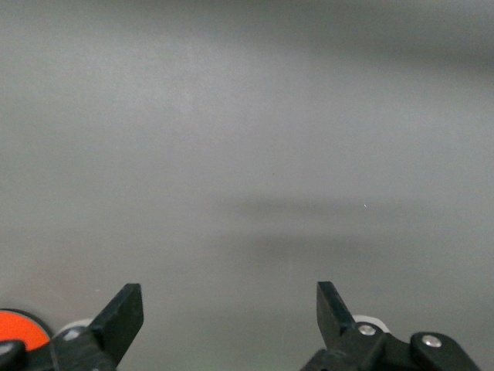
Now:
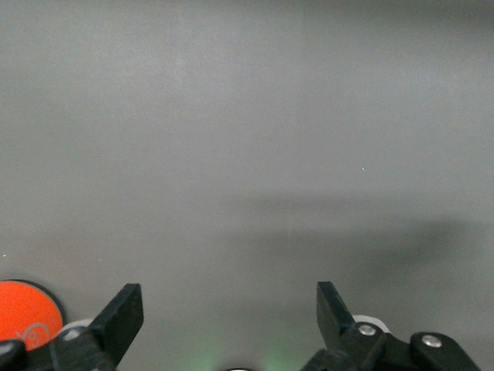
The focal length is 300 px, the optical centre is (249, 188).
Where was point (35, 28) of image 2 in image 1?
[43, 58]
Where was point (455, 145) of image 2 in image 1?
[455, 184]
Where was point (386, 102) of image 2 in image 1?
[389, 141]
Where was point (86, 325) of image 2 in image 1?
on the gripper
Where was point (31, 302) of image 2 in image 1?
[21, 335]
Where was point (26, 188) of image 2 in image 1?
[24, 216]
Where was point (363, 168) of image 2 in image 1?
[366, 205]
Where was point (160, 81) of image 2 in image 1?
[166, 114]
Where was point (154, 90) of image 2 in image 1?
[160, 123]
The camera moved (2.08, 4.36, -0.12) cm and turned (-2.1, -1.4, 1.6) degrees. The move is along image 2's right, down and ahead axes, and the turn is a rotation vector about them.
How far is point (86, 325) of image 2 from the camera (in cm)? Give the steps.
Match in image 1: it moves with the camera, so can't triangulate
Depth: about 11.6 cm
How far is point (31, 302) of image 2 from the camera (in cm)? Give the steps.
Match in image 1: (21, 335)
Lens distortion: small
Without the rotation = (21, 335) rotated by (2.1, 1.4, -1.6) degrees = (40, 325)
Disparity in y = 325 - 302 = 23 px
Pixels from centre = 325 - 188 = 137 px
Depth = (focal length * move down - pixels from centre * move ahead) / disparity = (300 * 4.36 - 137 * (-0.12)) / 23 = (1308 - (-16.44)) / 23 = 1324.44 / 23 = 57.6 cm
